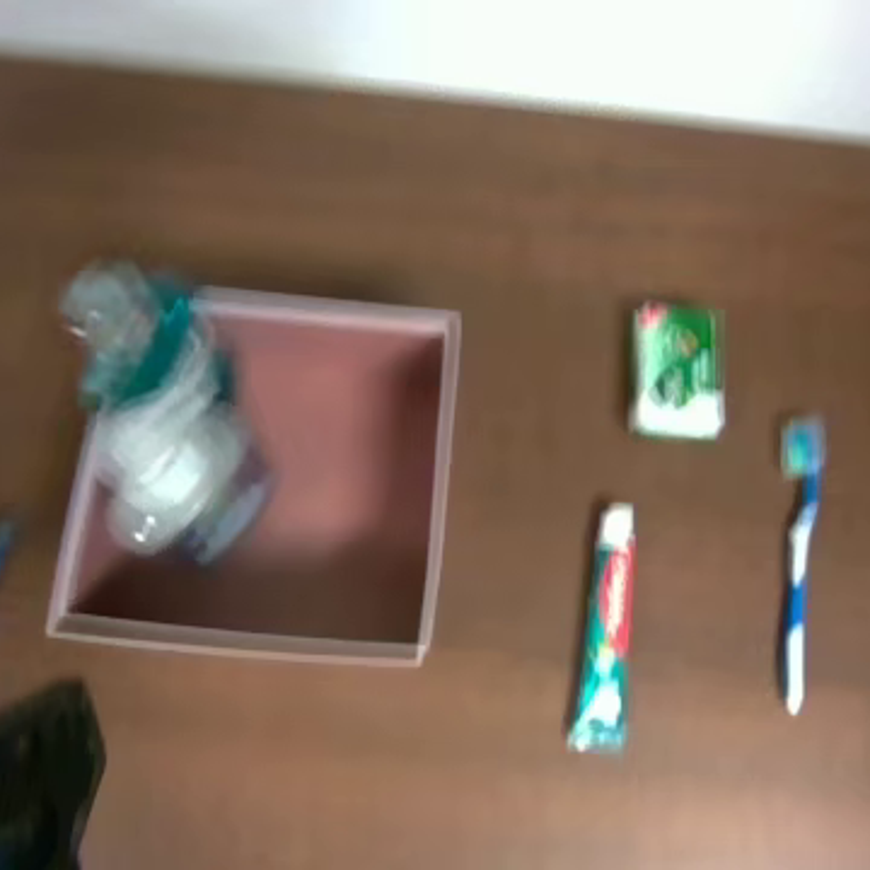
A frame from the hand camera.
<question>Are my fingertips within 40 inches of the toothpaste tube at (598, 733)?</question>
<answer>yes</answer>
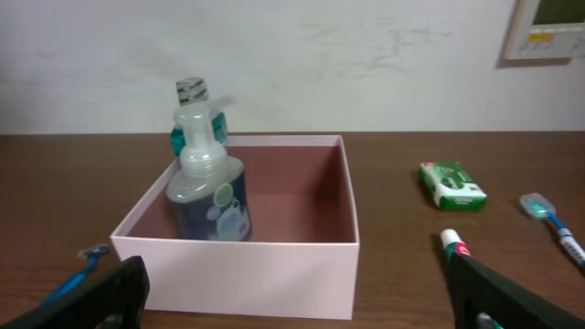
<question>Are my fingertips within 10 inches of the toothbrush at (539, 208)?</question>
<answer>no</answer>
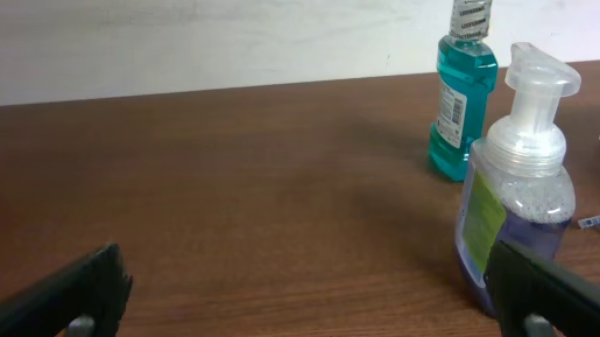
<question>Are my fingertips within 30 inches of the mouthwash bottle at (466, 61)?</question>
<answer>yes</answer>
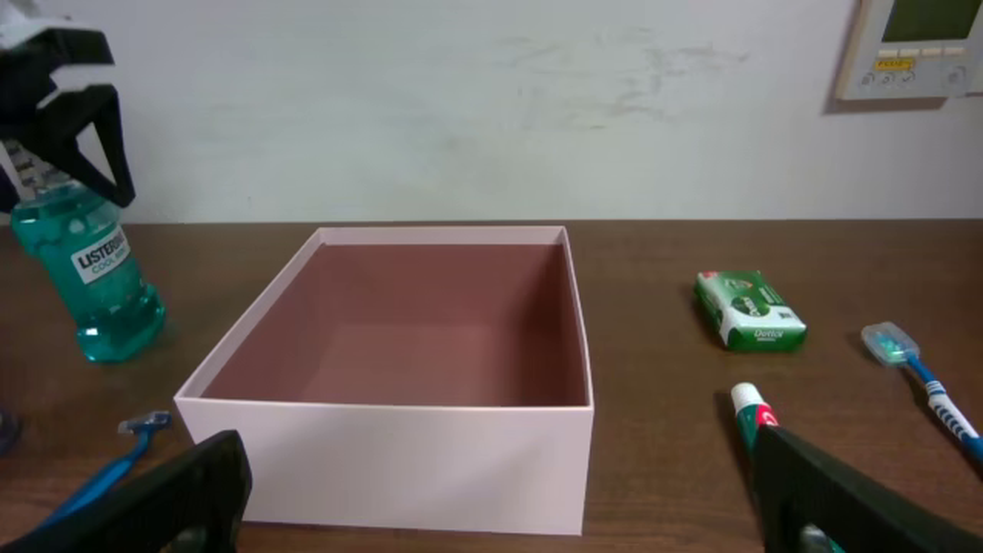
<question>Are my fingertips within 10 inches of the toothbrush at (888, 343)?</question>
<answer>no</answer>
